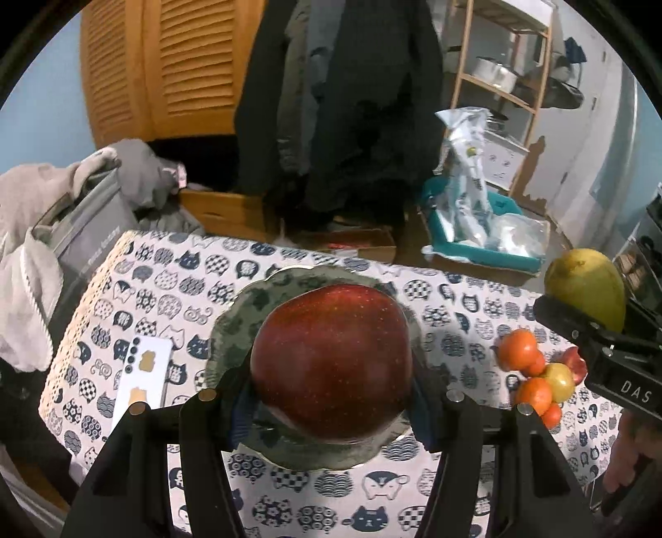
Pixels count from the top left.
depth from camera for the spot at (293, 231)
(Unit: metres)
0.871 m
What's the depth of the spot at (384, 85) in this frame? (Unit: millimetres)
374 mm
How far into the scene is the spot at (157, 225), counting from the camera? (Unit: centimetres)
64.2 cm
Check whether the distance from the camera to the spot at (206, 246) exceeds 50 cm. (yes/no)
no
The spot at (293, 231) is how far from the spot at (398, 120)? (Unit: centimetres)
52.0 cm
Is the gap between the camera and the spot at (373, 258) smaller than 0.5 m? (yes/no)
no
